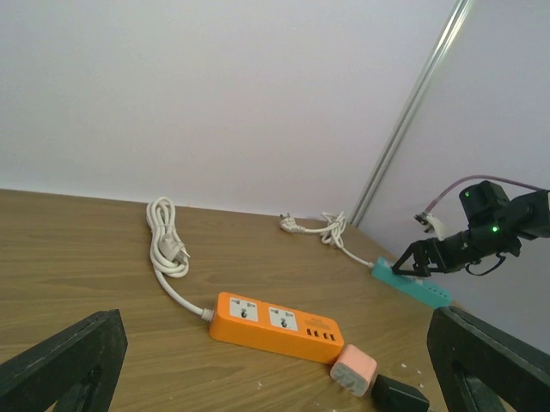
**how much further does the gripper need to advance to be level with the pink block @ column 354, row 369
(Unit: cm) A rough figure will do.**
19cm.

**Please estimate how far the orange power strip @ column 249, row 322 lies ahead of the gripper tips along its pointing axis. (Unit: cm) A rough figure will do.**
21cm.

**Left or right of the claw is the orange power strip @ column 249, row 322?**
Left.

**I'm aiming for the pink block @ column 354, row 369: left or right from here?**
Right.

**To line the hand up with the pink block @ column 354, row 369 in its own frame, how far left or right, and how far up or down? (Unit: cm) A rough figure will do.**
Right by 9cm and down by 25cm.

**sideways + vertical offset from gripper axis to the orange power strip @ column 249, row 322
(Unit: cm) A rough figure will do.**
Left by 3cm and down by 20cm.

